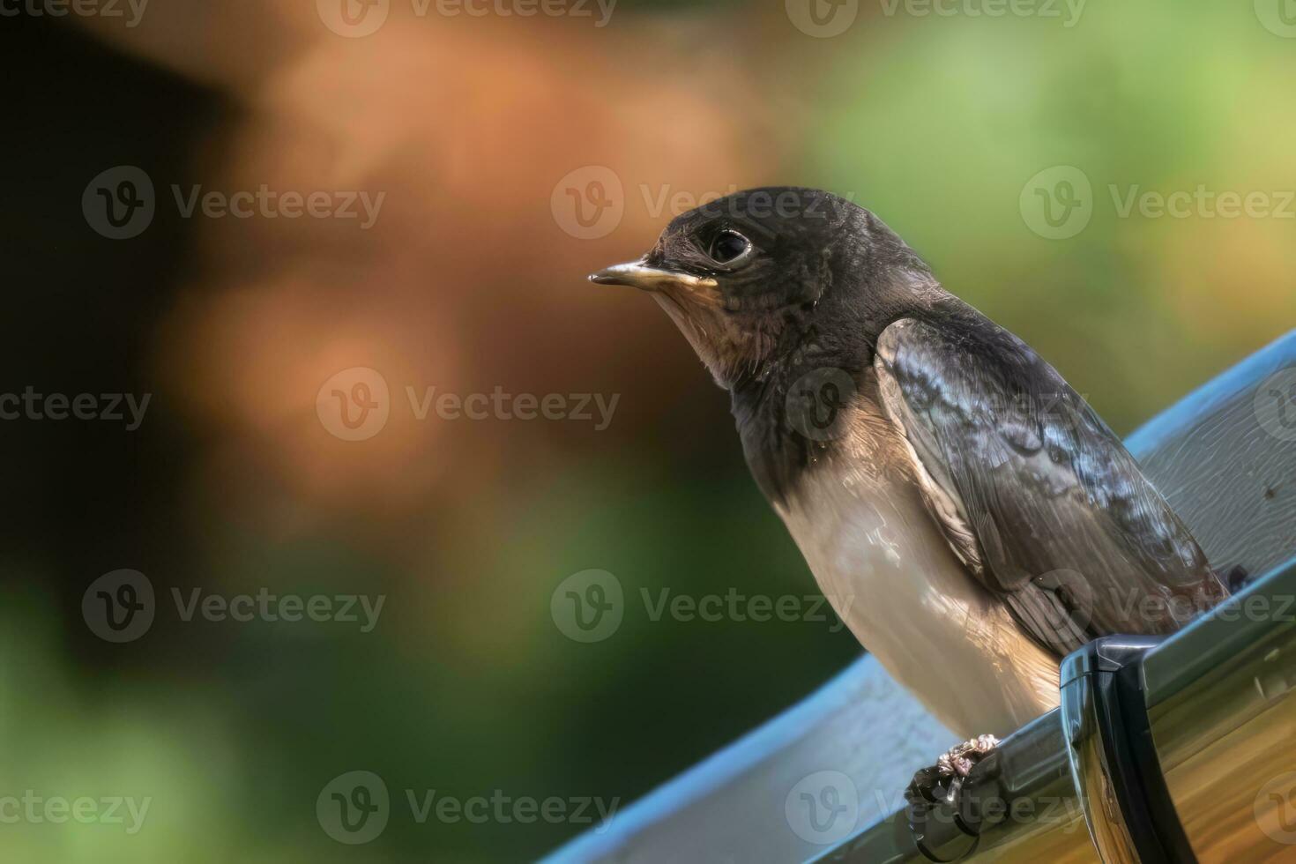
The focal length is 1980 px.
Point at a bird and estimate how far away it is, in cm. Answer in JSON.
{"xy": [920, 456], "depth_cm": 30.2}
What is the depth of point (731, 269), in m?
0.330
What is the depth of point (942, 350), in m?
0.309
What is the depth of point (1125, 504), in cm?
31.1
